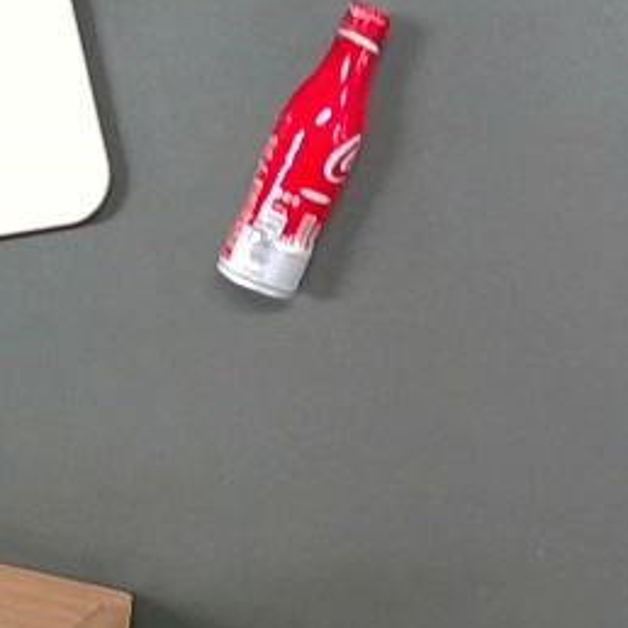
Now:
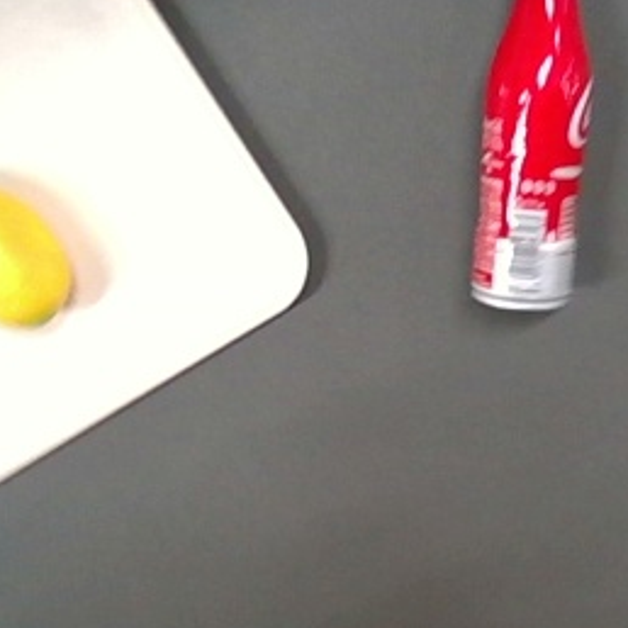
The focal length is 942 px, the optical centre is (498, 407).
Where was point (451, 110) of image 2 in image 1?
[258, 123]
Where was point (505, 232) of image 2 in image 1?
[252, 222]
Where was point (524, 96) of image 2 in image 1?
[303, 128]
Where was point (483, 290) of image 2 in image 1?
[222, 261]
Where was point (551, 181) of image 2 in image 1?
[298, 196]
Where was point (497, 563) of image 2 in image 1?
[170, 501]
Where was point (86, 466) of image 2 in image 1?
out of view
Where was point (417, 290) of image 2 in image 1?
[184, 251]
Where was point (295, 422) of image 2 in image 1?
[49, 320]
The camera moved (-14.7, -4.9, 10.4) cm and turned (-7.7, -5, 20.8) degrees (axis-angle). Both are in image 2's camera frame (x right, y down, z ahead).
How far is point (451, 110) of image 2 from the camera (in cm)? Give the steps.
Same point in image 1: (258, 123)
Lens distortion: small
Without the rotation = (258, 123) rotated by (7.7, 5, -20.8) degrees = (224, 83)
Shift in x = 224 - 451 = -227 px
Pixels from centre = 224 - 498 = -274 px
Depth = (focal length · move right - pixels from centre · move ahead) / shift = (942 · (-14.7) - (-274) · 10.4) / (-227) = (-13847.4 - (-2849.6)) / (-227) = -10997.8 / (-227) = 48.4 cm
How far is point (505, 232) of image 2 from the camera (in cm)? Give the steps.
Same point in image 1: (252, 222)
Lens distortion: small
Without the rotation = (252, 222) rotated by (7.7, 5, -20.8) degrees = (258, 182)
Shift in x = 258 - 505 = -247 px
Pixels from centre = 258 - 498 = -240 px
Depth = (focal length · move right - pixels from centre · move ahead) / shift = (942 · (-14.7) - (-240) · 10.4) / (-247) = (-13847.4 - (-2496)) / (-247) = -11351.4 / (-247) = 46.0 cm
